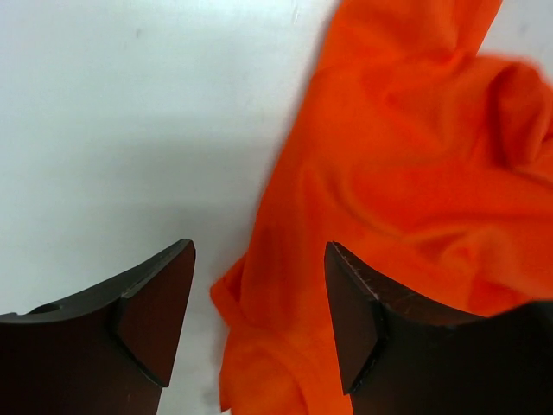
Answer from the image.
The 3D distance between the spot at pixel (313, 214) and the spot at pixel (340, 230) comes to 2.2 centimetres.
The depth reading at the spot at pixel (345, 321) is 10.8 centimetres.
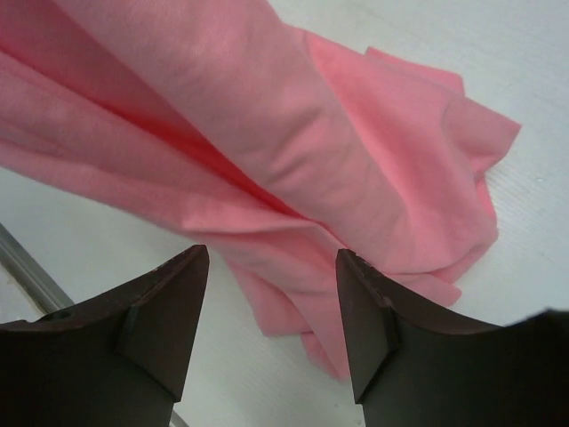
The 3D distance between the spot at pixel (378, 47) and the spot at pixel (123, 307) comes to 28.9 centimetres.
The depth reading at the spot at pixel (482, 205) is 24.7 centimetres.
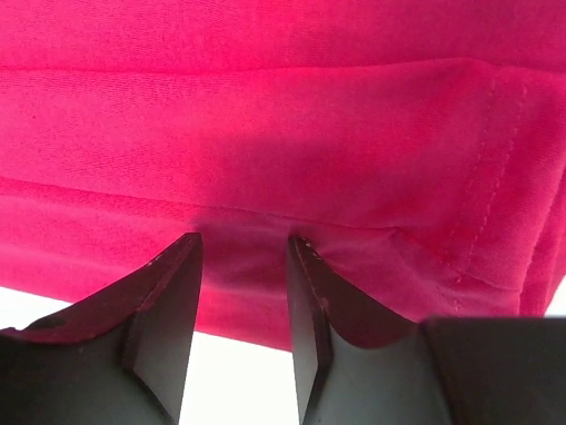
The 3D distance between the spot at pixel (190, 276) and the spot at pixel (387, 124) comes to 7.2 centimetres.
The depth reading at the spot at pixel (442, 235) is 13.0 centimetres.
